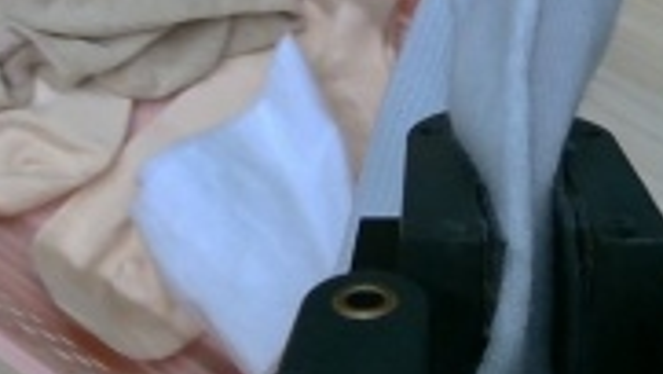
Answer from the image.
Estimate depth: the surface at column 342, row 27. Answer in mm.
Estimated at 342 millimetres.
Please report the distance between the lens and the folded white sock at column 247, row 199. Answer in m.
Its depth is about 0.294 metres.
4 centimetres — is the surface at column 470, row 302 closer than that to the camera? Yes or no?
no
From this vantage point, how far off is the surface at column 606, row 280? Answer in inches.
It's roughly 2.9 inches from the lens.
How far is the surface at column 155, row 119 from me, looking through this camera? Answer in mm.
About 343 millimetres from the camera.
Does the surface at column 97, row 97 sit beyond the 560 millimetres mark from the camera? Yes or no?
no
